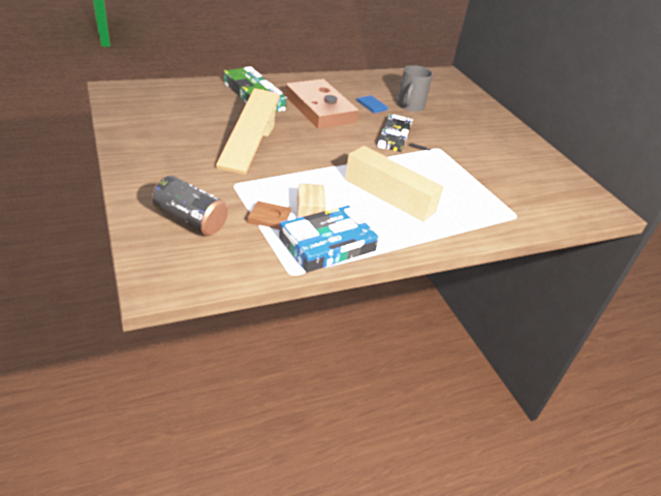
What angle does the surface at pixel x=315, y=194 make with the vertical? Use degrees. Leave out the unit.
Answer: 90
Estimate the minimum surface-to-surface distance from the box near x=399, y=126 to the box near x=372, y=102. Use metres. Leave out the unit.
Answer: 0.044
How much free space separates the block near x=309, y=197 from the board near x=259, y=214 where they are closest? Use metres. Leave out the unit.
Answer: 0.012
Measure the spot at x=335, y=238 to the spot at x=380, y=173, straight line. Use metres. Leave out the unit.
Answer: 0.206
